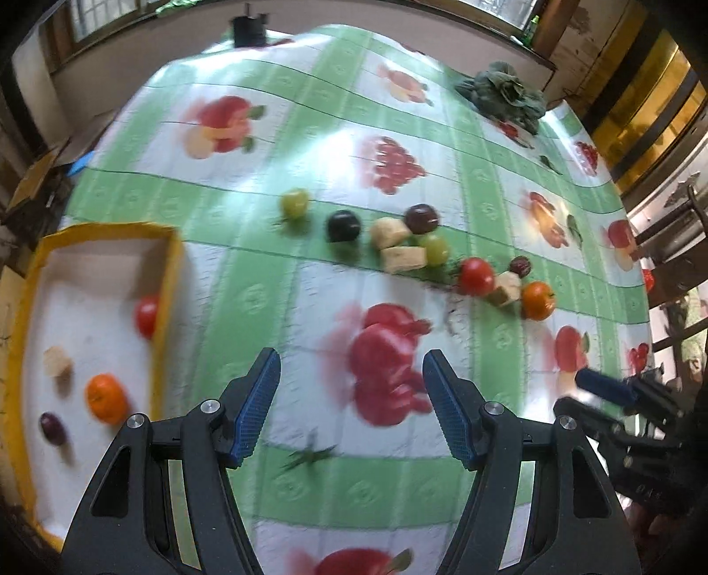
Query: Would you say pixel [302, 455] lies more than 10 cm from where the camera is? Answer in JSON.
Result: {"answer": true}
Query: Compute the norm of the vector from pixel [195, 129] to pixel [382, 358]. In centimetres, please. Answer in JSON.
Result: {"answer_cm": 28.6}
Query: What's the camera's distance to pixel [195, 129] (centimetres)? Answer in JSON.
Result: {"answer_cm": 21.6}
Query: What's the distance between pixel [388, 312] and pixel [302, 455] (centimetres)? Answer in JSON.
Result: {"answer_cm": 11.9}
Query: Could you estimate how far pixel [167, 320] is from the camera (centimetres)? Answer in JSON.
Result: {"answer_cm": 14.0}
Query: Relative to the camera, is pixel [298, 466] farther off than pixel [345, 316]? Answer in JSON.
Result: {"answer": false}
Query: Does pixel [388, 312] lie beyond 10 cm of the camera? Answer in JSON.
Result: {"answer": true}
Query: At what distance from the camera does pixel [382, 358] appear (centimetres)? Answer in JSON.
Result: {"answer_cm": 18.6}
